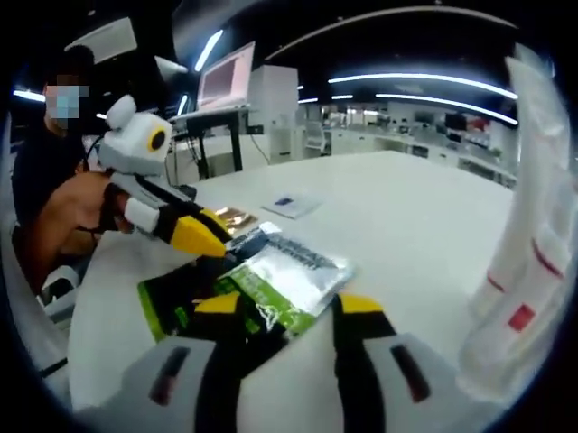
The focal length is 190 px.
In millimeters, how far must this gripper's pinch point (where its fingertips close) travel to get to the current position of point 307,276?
15

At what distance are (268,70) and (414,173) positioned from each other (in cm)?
472.9

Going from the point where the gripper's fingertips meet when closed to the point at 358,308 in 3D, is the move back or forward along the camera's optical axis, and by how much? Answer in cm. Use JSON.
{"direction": "back", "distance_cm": 4.3}

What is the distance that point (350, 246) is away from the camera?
17.4cm

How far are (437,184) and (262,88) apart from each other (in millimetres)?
4642

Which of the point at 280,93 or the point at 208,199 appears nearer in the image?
the point at 208,199

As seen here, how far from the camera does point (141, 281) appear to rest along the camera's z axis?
0.130 meters

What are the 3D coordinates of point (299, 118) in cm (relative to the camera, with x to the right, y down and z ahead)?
(28.0, -237.5, 429.0)

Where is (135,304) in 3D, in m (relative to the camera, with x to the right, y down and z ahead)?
(-0.127, 0.075, 0.107)

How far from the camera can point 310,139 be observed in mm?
3262

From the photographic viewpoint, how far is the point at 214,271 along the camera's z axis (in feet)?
0.477

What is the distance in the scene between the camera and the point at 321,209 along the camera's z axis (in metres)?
0.251

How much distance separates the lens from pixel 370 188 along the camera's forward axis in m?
0.322

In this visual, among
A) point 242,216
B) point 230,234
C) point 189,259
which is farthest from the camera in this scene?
point 242,216

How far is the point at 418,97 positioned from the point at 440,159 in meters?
3.485

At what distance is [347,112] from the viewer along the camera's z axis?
461.5 cm

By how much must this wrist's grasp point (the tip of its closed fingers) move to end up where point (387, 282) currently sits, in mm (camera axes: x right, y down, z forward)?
(67, -1, 0)

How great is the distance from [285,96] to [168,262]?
488.1cm

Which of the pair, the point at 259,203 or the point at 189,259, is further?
the point at 259,203

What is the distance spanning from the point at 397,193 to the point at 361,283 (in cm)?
23.5

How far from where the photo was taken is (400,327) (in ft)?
0.297

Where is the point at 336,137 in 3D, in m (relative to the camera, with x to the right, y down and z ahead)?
(0.740, -1.177, 2.681)

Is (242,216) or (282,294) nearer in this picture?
(282,294)

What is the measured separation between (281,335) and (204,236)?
0.091 meters

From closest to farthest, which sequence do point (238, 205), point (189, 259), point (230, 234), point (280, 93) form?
point (189, 259) < point (230, 234) < point (238, 205) < point (280, 93)

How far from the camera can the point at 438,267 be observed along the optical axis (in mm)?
131

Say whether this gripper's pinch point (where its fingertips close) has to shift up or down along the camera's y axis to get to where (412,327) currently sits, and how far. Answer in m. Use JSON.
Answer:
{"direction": "down", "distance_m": 0.019}
